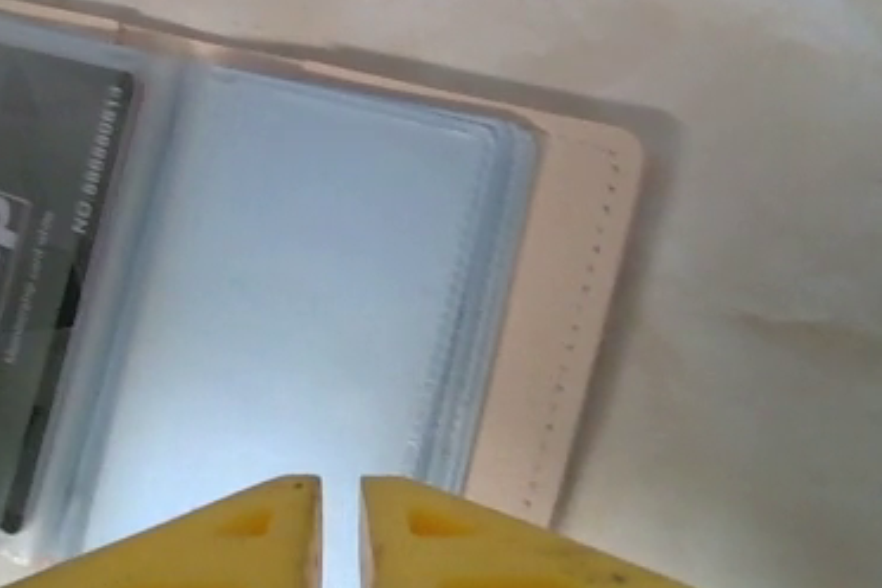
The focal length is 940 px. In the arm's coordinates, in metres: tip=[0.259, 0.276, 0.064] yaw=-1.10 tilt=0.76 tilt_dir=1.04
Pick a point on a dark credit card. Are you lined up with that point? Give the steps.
Dark credit card: at (29, 124)
Going straight down, the gripper lands at: (496, 458)
Error right in the image ≈ -0.089 m
Error up in the image ≈ 0.059 m
Image right, in the arm's axes = (cos(yaw), sin(yaw)) = (cos(-1.10), sin(-1.10)) = (0.454, -0.891)
Image up, in the arm's axes = (-sin(yaw), cos(yaw)) = (0.891, 0.454)
Move = error right × image right + error up × image up = -0.089 × (0.454, -0.891) + 0.059 × (0.891, 0.454) = (0.012, 0.106) m
Target = tip + move = (0.259, 0.276) + (0.012, 0.106) = (0.271, 0.382) m
Distance to move = √(0.012² + 0.106²) = 0.107 m
Lined up (within 0.02 m)? 0.107 ≥ 0.02, so no
